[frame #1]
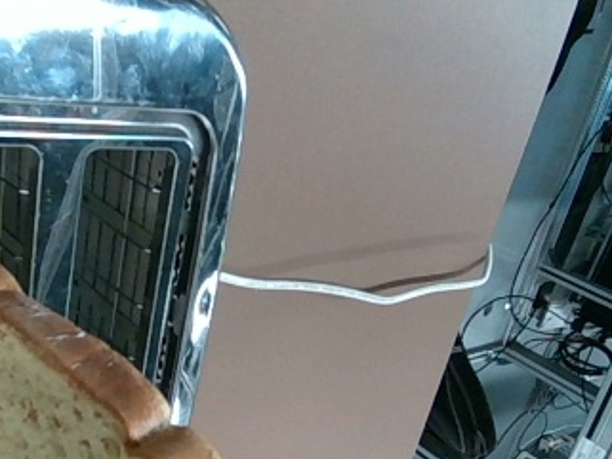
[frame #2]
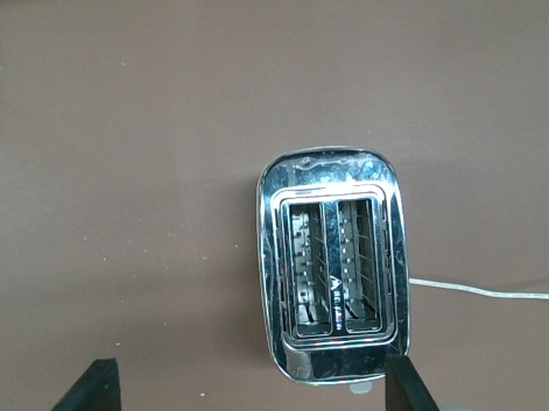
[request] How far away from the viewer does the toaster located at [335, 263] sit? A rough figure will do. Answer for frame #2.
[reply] 0.47 m.
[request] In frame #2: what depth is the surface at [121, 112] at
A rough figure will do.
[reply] 0.65 m.
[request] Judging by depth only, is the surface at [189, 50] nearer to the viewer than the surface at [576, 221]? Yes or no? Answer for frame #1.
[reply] Yes.
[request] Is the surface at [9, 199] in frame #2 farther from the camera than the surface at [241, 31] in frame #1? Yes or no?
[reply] Yes.
